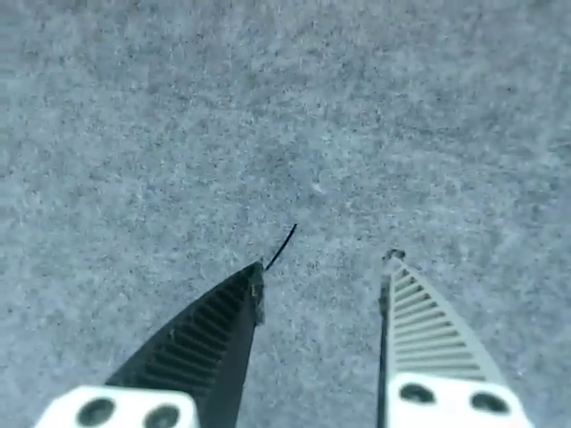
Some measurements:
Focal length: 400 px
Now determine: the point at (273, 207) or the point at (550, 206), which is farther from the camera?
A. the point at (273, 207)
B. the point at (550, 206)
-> A
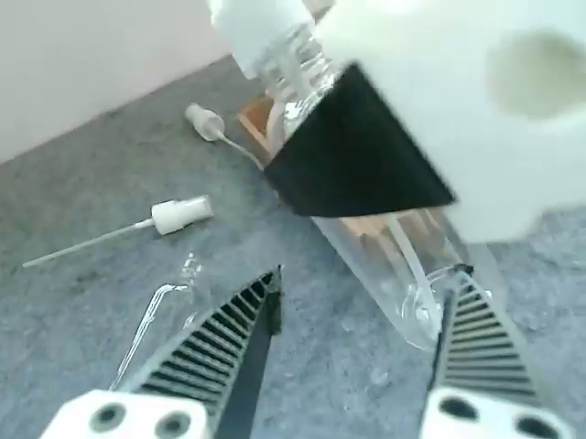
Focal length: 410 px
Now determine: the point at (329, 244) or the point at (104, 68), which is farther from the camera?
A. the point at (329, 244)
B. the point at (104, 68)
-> B
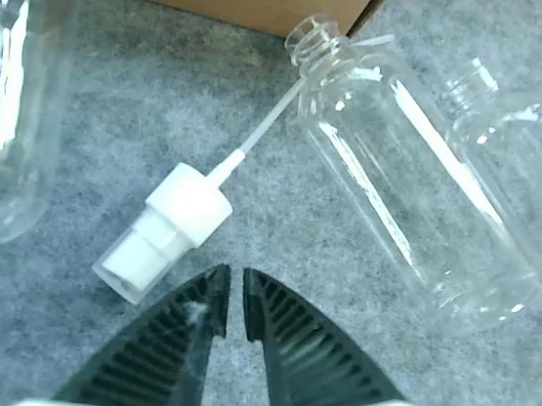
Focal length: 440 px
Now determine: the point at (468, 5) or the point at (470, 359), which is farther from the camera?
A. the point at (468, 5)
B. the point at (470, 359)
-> A
